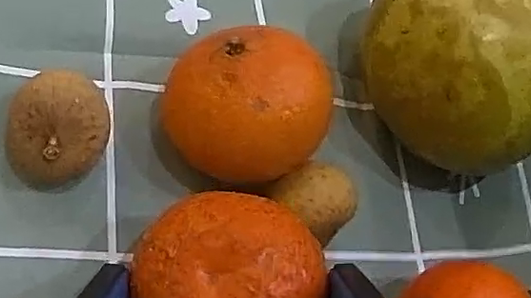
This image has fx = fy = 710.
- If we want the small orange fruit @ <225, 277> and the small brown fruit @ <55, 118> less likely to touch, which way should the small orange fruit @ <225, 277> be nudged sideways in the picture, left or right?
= right
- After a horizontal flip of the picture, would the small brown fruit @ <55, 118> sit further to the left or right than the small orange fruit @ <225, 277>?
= right
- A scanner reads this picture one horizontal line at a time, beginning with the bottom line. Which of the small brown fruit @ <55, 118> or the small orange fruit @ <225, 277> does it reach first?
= the small orange fruit
